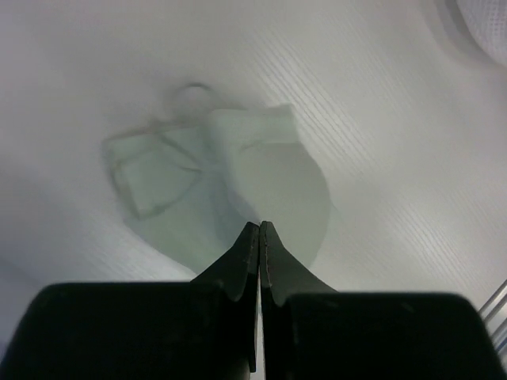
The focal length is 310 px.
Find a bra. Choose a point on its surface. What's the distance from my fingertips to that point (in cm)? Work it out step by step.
Where the fingertips would meet: pixel (259, 230), depth ~ 14.9 cm
Bra: pixel (261, 174), depth ~ 24.4 cm
Forward = object depth - fingertip depth = 24.4 - 14.9 = 9.5 cm
Right of the fingertips ~ 0.2 cm
Down from the fingertips ~ -3.2 cm
Total distance = sqrt(forward**2 + right**2 + down**2) = sqrt(9.5**2 + 0.2**2 + (-3.2)**2) = 10.0 cm
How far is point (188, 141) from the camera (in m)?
0.223
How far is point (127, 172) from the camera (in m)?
0.218
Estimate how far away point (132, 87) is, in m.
0.221
